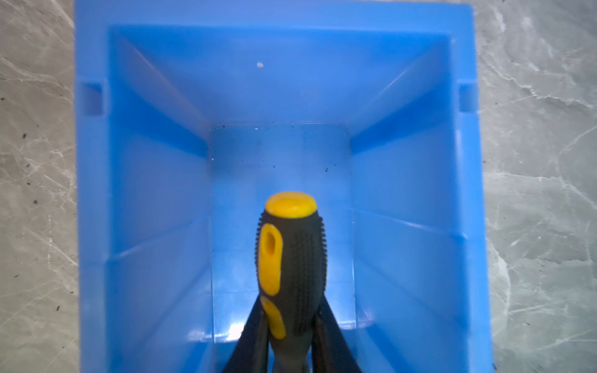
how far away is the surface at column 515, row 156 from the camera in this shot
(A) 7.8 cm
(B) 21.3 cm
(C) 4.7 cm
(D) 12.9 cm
(B) 21.3 cm
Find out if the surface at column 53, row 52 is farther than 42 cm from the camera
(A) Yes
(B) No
(B) No
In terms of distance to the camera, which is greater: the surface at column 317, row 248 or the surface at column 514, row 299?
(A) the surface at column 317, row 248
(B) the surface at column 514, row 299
(B) the surface at column 514, row 299
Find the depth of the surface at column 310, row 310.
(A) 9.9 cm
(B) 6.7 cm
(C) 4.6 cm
(B) 6.7 cm
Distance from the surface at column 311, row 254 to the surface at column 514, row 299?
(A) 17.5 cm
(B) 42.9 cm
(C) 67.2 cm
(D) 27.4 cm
(D) 27.4 cm
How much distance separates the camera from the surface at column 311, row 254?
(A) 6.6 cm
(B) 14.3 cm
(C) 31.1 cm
(A) 6.6 cm
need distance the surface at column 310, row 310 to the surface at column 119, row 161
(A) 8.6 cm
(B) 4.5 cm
(A) 8.6 cm
